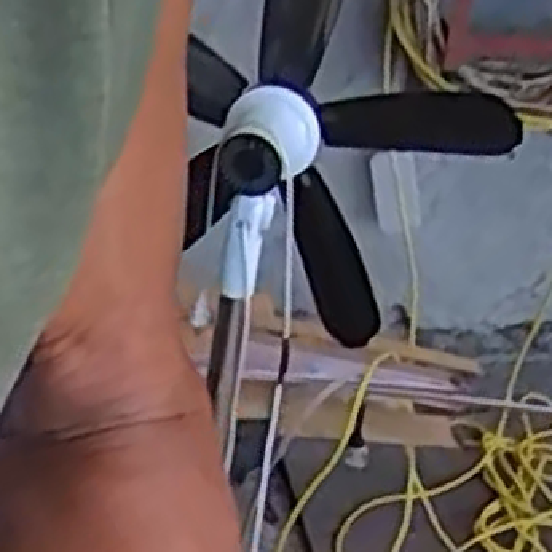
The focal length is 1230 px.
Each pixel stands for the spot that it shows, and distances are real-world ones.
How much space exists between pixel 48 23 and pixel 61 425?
164 millimetres

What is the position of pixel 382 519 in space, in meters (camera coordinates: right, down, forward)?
(0.147, 0.338, 1.704)

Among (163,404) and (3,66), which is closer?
(3,66)

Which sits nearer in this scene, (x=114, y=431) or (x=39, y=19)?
(x=39, y=19)

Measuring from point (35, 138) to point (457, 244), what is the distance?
1.533 m

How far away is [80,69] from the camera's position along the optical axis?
229mm

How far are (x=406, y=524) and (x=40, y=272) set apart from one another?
4.984 ft

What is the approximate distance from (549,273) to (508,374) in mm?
165

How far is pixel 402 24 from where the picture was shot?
4.794 ft

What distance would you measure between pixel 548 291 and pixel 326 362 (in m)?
0.533

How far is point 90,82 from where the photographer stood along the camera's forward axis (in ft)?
0.760

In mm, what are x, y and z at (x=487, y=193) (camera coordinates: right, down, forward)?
(291, -113, 1697)

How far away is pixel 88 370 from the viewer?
13.41 inches

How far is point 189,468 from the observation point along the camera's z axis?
0.361 meters

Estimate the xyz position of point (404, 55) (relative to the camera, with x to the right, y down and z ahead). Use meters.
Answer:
(0.154, -0.265, 1.481)

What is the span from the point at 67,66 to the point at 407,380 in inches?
49.98

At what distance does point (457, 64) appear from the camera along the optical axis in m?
1.440

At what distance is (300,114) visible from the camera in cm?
104.7

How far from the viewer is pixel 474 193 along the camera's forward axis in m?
1.692

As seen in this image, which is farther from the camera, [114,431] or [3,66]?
[114,431]

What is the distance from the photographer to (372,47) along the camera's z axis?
156.3 centimetres
